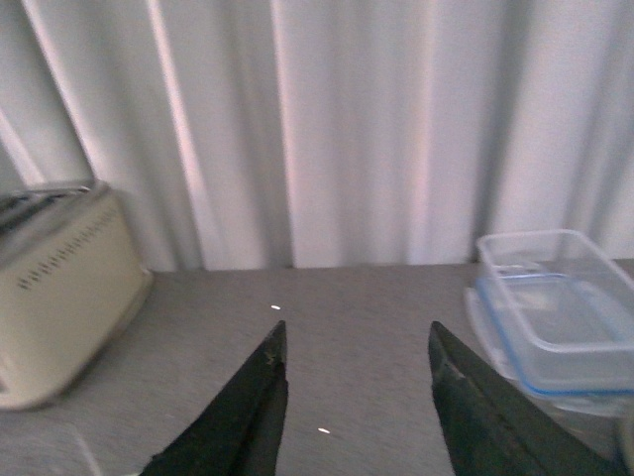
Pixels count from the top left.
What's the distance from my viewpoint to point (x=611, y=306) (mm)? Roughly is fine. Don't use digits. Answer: four hundred thirty-four millimetres
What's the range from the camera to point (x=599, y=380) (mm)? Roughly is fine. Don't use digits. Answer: three hundred sixty millimetres
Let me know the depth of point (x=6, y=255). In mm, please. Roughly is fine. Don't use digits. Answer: three hundred eighty-four millimetres
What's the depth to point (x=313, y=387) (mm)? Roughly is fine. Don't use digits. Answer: four hundred twenty-eight millimetres
